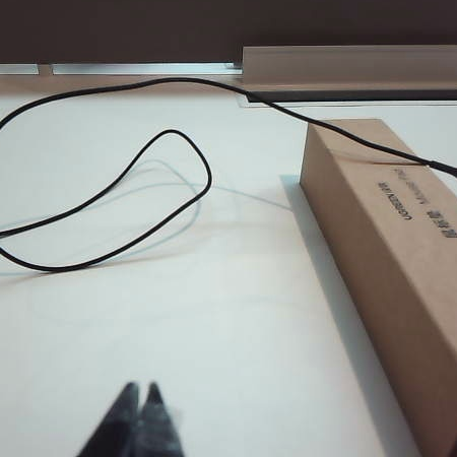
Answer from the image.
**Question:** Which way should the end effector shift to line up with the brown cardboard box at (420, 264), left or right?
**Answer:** Right, as far as I can tell.

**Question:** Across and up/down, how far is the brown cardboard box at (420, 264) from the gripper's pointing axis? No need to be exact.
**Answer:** You'd move 0.13m right and 0.06m down.

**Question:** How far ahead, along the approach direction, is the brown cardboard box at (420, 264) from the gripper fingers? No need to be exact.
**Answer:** Close to 0.14m.

